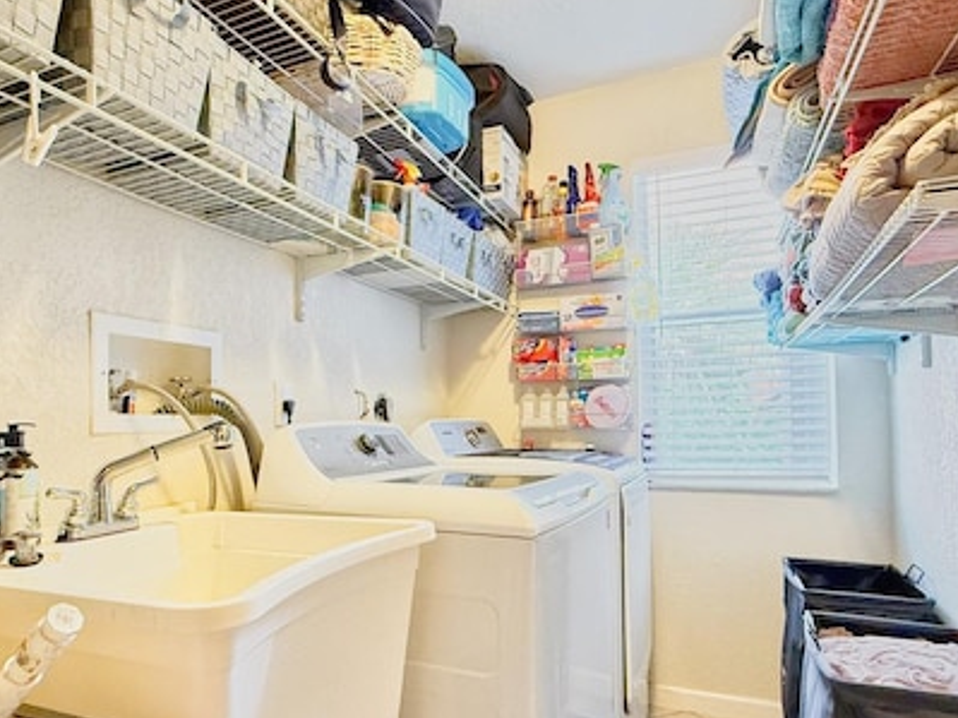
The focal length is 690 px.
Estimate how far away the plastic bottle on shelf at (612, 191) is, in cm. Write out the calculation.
Edge pixels: (614, 164), (614, 226)
Real span: about 27.3 cm
Span in pixels = 226 - 164 = 62 px
Depth = focal length * real span / span in pixels = 690 * 27.3 / 62 = 303.8 cm
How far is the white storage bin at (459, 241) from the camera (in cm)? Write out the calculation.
Edge pixels: (457, 214), (451, 274)
Real span: about 22.7 cm
Span in pixels = sqrt((457 - 451)^2 + (274 - 214)^2) = 60 px
Depth = focal length * real span / span in pixels = 690 * 22.7 / 60 = 261.1 cm
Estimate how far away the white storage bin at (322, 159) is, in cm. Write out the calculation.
Edge pixels: (297, 104), (346, 213)
Real span: about 30.4 cm
Span in pixels = sqrt((346 - 297)^2 + (213 - 104)^2) = 120 px
Depth = focal length * real span / span in pixels = 690 * 30.4 / 120 = 174.8 cm
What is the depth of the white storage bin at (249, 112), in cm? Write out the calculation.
Edge pixels: (226, 45), (281, 178)
Real span: about 30.7 cm
Span in pixels = sqrt((281 - 226)^2 + (178 - 45)^2) = 144 px
Depth = focal length * real span / span in pixels = 690 * 30.7 / 144 = 147.1 cm
